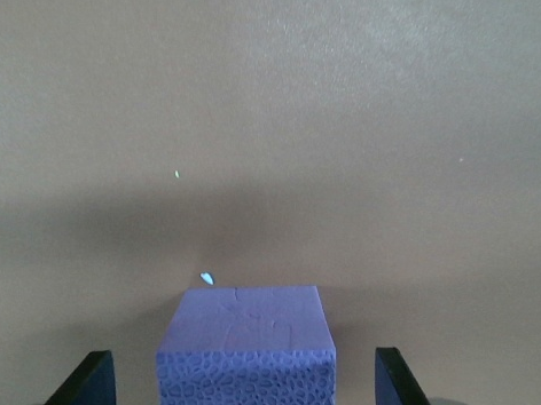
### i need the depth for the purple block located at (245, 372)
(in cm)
14.5 centimetres.

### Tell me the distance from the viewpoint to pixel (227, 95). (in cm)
18.7 centimetres.

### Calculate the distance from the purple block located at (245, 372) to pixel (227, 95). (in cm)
10.9 centimetres.

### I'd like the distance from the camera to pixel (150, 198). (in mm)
194 millimetres.

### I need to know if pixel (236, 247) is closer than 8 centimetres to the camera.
No.

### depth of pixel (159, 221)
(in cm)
19.5 centimetres.

